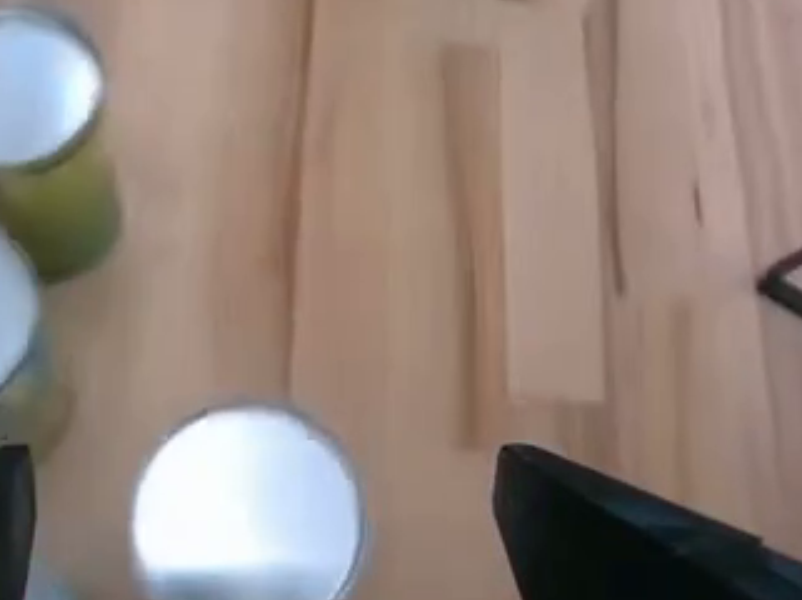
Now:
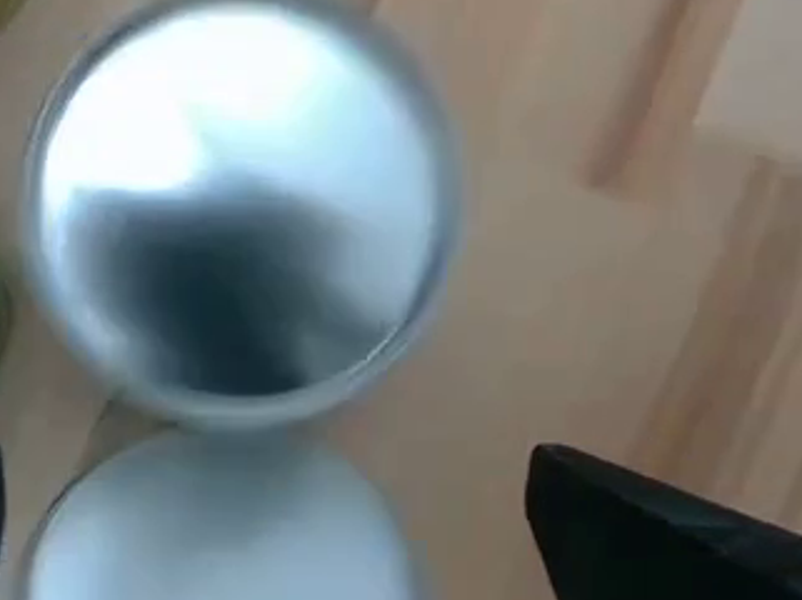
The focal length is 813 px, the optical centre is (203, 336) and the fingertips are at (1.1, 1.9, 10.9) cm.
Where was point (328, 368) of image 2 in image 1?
out of view
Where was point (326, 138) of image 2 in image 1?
[299, 504]
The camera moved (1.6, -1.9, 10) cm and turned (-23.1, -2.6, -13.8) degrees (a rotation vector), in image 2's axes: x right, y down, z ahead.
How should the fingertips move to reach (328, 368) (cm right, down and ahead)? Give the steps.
Same point in image 1: out of view, so can't triangulate
Estimated depth ≈ 12.8 cm
Right of the camera = (x − centre x) × depth / focal length = (328 − 203) × 12.8 / 813 = 2.0 cm
Down from the camera = (y − centre y) × depth / focal length = (368 − 336) × 12.8 / 813 = 0.5 cm
Offset = (right, down, depth) − fingertips = (2.0, 0.5, 12.8) − (1.1, 1.9, 10.9) = (0.9, -1.4, 1.9) cm
Between the fingers? no
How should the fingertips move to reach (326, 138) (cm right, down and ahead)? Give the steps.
Same point in image 1: (299, 504)
Lens distortion: too large to triangulate
Estimated depth ≈ 12.5 cm
Right of the camera = (x − centre x) × depth / focal length = (326 − 203) × 12.5 / 813 = 1.9 cm
Down from the camera = (y − centre y) × depth / focal length = (138 − 336) × 12.5 / 813 = -3.0 cm
Offset = (right, down, depth) − fingertips = (1.9, -3.0, 12.5) − (1.1, 1.9, 10.9) = (0.8, -4.9, 1.6) cm
Between the fingers? no
